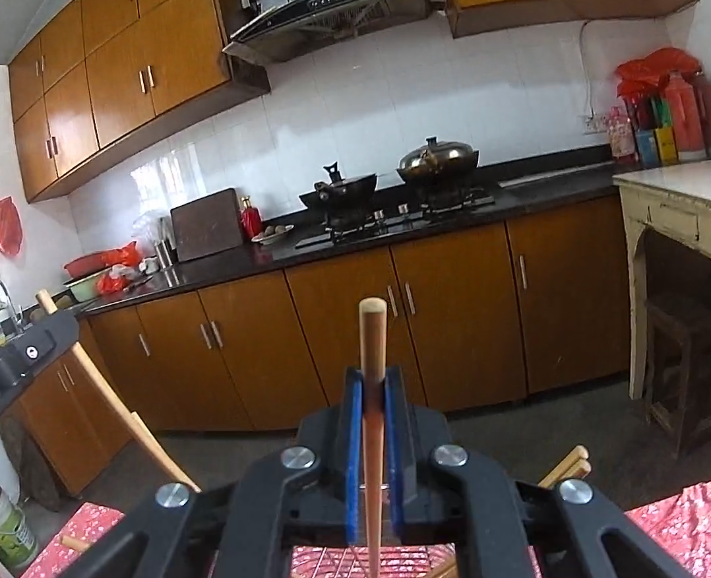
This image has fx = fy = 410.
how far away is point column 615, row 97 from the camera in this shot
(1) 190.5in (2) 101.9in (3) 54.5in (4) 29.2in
3
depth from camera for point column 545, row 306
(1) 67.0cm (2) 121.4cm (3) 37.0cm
2
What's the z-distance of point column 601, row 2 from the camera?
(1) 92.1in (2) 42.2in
2
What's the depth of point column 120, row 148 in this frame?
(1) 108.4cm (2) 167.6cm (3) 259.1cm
2
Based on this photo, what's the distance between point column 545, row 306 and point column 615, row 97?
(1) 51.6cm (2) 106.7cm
2
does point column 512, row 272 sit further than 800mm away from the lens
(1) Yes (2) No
1
